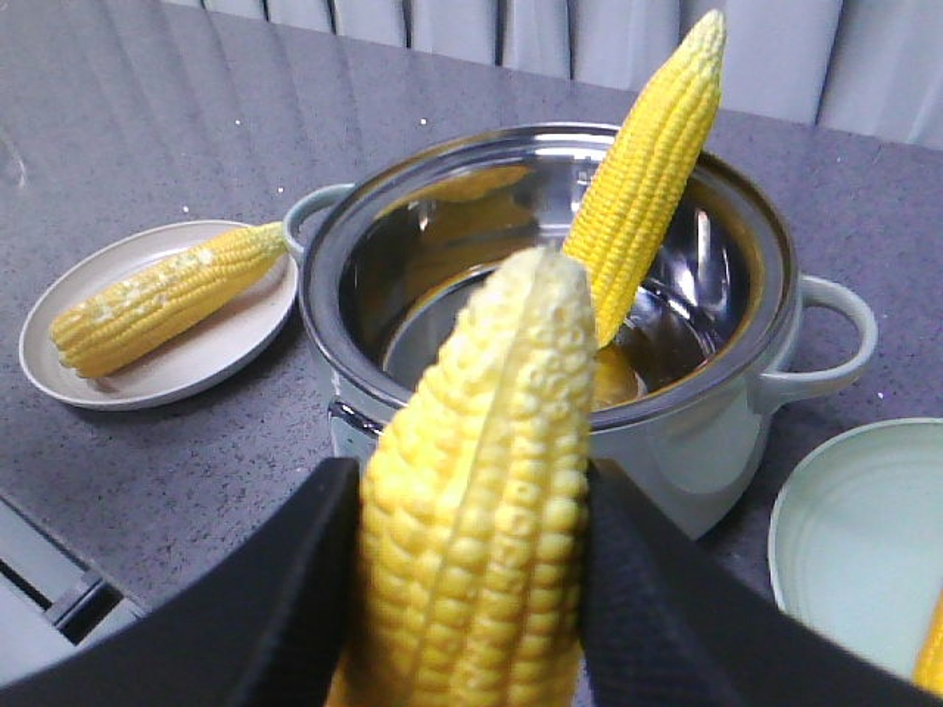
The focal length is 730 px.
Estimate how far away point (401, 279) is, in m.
0.429
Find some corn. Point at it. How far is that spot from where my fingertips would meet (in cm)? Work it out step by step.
Where the fingertips would meet: pixel (473, 513), depth ≈ 12.0 cm
Corn: pixel (123, 323), depth ≈ 49.7 cm
Ahead = object depth - fingertip depth = 49.7 - 12.0 = 37.7 cm
Right of the fingertips ≈ -23.7 cm
Down from the fingertips ≈ -3.5 cm
Total distance = √(ahead² + right² + down²) = √(37.7² + (-23.7)² + (-3.5)²) = 44.7 cm
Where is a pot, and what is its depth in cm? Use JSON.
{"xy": [407, 239], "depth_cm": 42.5}
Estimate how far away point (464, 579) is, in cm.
10.5
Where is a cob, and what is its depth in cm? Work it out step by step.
Location: (634, 195)
Edge pixels: (606, 155), (683, 189)
Apparent size = √((683 - 606)² + (189 - 155)²) = 84 px
True size ≈ 4.3 cm
Depth = focal length × true size / apparent size = 730 × 4.3 / 84 = 37.4 cm
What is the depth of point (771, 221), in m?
0.363
